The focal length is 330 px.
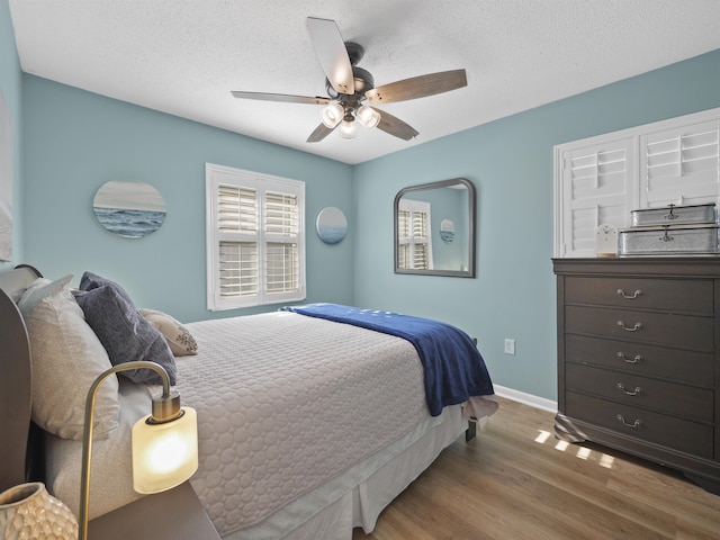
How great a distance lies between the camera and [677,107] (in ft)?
7.21

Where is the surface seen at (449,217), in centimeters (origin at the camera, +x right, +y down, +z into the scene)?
(93, -55, 345)

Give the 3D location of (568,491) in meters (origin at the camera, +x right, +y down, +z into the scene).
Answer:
(1.13, 1.20, 1.80)

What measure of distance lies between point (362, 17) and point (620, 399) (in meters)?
2.71

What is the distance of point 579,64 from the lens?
2197mm

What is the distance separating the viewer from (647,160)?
2.32 metres

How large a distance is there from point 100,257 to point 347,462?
2.49 metres

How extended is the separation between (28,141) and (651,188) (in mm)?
4332

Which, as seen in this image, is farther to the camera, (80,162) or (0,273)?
(80,162)

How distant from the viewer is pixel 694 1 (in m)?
1.66

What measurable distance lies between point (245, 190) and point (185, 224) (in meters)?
0.71

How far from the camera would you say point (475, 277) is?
325cm

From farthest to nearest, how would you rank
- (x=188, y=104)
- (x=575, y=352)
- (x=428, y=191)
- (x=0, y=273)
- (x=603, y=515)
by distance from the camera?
(x=428, y=191)
(x=188, y=104)
(x=575, y=352)
(x=603, y=515)
(x=0, y=273)

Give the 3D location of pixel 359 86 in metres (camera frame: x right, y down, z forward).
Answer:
(0.00, -1.06, 1.92)

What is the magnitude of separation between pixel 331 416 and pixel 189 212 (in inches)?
98.3

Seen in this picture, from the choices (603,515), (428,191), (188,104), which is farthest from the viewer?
(428,191)

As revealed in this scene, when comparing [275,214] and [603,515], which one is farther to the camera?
[275,214]

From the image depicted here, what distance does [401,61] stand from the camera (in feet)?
6.98

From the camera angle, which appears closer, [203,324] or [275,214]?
[203,324]

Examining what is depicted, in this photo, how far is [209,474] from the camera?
3.37 feet

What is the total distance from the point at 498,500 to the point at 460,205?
8.15ft

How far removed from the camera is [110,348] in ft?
3.69

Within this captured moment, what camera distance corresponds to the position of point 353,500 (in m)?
1.49
